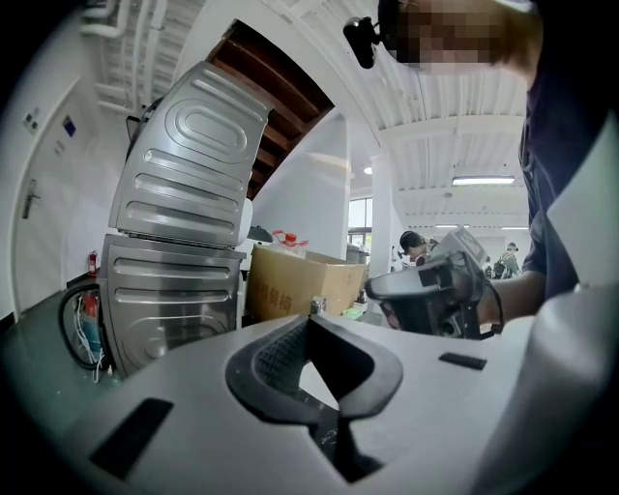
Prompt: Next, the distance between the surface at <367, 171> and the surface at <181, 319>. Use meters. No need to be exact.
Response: 2.80

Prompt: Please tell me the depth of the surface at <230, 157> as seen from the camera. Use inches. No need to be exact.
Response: 20

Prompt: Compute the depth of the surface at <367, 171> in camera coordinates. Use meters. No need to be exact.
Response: 2.24

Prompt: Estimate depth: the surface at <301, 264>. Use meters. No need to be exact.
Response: 0.64

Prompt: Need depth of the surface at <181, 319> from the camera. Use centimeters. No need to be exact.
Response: 39

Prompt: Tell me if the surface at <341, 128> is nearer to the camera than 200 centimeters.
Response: yes

